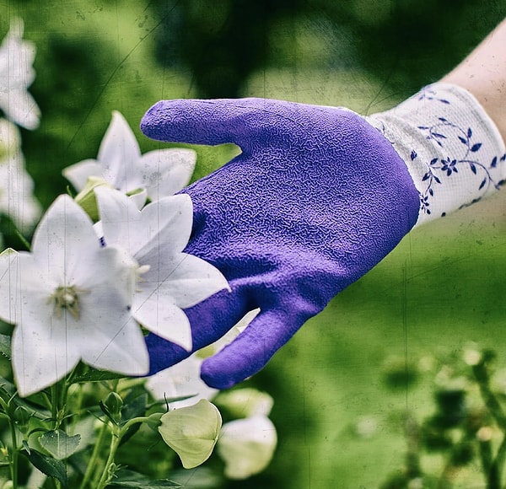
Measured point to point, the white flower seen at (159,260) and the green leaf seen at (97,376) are 2.5in apart.
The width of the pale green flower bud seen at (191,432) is 1.2in.
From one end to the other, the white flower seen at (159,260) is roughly 3.2in.
